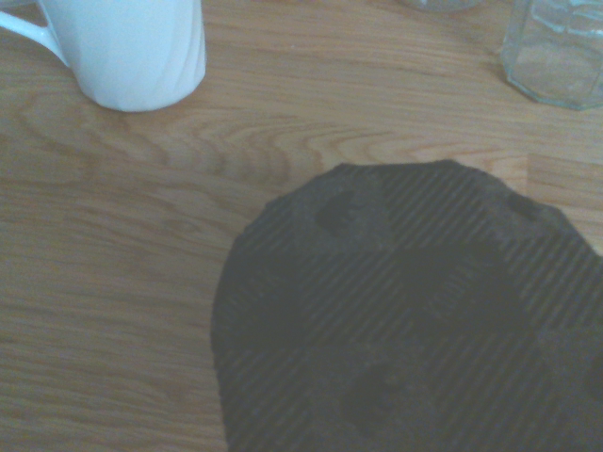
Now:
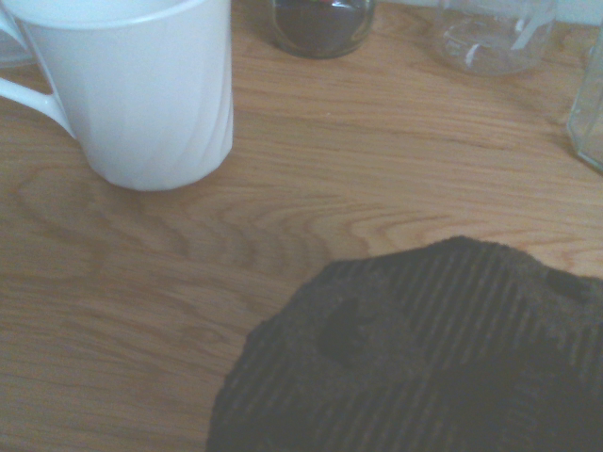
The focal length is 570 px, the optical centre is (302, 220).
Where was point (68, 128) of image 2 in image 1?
[61, 57]
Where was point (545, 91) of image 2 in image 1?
[487, 26]
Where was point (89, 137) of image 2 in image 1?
[79, 63]
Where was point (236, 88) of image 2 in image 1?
[210, 23]
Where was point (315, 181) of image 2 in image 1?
[278, 104]
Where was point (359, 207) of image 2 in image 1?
[316, 125]
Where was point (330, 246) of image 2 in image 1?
[289, 157]
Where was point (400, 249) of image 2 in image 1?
[348, 158]
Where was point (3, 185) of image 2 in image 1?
[6, 108]
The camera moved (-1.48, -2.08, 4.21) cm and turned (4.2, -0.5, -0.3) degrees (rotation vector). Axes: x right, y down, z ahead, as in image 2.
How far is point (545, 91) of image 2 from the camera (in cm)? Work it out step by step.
Match in image 1: (487, 26)
Lens distortion: small
Corrected for the turn = (487, 26) rotated by (-4.2, 0.5, 0.3) degrees = (489, 72)
Shift in x = 489 - 545 = -56 px
Pixels from centre = 489 - 302 = 187 px
Depth = (focal length * move right - pixels from centre * move ahead) / shift = (570 * (-1.48) - 187 * 4.21) / (-56) = (-843.6 - 787.27) / (-56) = -1630.87 / (-56) = 29.1 cm
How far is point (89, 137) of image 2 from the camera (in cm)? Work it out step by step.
Match in image 1: (79, 63)
Lens distortion: small
Corrected for the turn = (79, 63) rotated by (-4.2, 0.5, 0.3) degrees = (89, 106)
Shift in y = 106 - 137 = -31 px
Pixels from centre = 106 - 220 = -114 px
Depth = (focal length * move down - pixels from centre * move ahead) / shift = (570 * (-2.08) - (-114) * 4.21) / (-31) = (-1185.6 - (-479.94)) / (-31) = -705.66 / (-31) = 22.8 cm
